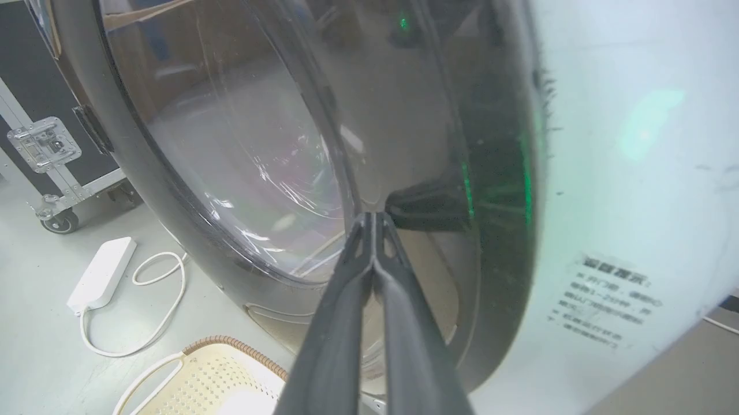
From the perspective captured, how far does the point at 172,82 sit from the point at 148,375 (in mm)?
408

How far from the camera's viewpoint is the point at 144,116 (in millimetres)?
311

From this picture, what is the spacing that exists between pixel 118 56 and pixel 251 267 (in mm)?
259

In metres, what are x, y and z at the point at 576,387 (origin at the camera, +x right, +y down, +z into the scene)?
(0.113, 0.099, 0.147)

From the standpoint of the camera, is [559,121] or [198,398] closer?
[559,121]

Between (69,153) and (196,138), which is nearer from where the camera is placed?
(196,138)

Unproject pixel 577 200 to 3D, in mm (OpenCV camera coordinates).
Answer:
(73, -2, 97)

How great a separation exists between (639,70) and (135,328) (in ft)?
2.97

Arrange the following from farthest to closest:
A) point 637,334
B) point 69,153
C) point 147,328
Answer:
point 69,153
point 147,328
point 637,334

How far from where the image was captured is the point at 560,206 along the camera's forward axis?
3.97 inches

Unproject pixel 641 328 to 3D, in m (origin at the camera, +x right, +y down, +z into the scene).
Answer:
(0.110, 0.049, 0.107)

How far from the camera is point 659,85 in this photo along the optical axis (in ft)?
0.23

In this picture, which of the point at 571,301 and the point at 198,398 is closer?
the point at 571,301

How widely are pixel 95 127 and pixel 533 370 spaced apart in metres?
0.49

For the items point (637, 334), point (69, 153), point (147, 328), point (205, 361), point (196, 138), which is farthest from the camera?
point (69, 153)

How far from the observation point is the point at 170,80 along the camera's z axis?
30.9 cm

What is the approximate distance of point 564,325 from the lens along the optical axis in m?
0.13

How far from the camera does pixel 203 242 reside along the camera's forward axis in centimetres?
35.8

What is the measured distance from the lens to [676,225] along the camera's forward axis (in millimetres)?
82

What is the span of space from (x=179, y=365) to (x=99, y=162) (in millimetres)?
800

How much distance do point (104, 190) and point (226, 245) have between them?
891mm

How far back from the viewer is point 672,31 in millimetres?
62

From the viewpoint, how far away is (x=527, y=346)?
0.15 metres
